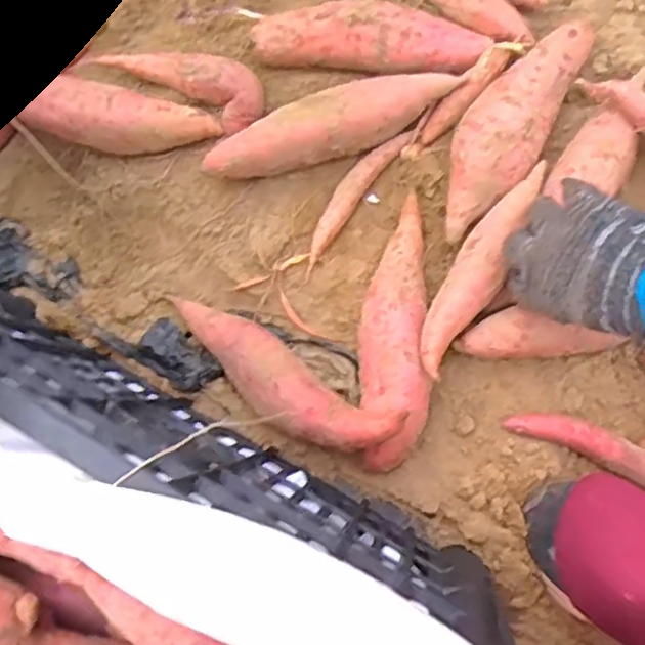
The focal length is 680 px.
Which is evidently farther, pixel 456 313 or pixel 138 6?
pixel 138 6

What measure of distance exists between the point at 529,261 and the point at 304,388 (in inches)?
7.76

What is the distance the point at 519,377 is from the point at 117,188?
1.355 ft

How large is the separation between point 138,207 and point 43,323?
0.469ft

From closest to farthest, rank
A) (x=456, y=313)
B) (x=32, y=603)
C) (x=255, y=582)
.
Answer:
1. (x=255, y=582)
2. (x=32, y=603)
3. (x=456, y=313)

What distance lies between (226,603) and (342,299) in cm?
35.4

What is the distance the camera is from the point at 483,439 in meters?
0.563

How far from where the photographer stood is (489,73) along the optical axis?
0.592m

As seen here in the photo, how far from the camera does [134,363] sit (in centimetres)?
60.6

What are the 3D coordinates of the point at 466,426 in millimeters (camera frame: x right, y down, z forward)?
(120, 87, 568)

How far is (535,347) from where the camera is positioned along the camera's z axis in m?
0.545

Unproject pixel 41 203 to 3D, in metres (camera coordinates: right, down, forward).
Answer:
(-0.286, -0.121, 0.692)

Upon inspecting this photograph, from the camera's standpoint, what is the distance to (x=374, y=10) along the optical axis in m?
0.604

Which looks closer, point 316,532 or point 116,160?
point 316,532

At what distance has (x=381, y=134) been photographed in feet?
1.994

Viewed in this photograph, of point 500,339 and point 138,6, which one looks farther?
point 138,6

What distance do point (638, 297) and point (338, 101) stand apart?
0.299 metres

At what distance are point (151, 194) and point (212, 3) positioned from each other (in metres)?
0.211

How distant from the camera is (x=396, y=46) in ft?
1.993

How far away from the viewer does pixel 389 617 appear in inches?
11.30

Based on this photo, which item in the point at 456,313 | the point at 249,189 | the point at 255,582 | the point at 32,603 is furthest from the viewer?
the point at 249,189

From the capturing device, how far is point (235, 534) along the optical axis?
29.8cm

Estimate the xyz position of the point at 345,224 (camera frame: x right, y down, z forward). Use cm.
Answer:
(2.1, -9.0, 62.7)
